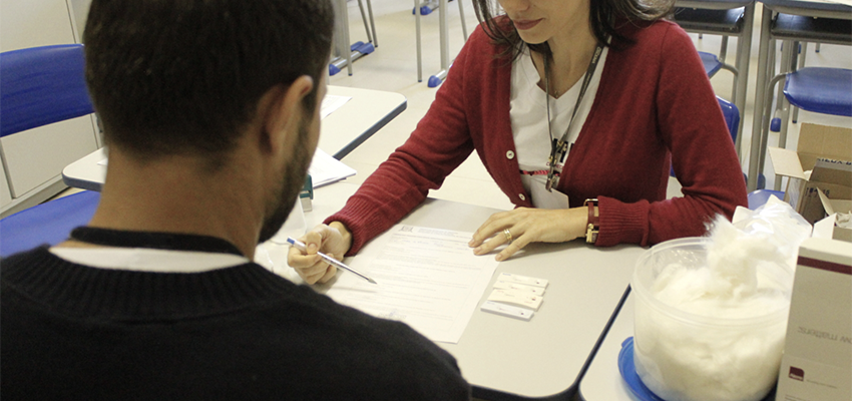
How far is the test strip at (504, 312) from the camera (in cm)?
101.3
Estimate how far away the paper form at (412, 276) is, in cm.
110.5
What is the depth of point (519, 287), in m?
1.067
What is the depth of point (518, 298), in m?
1.038
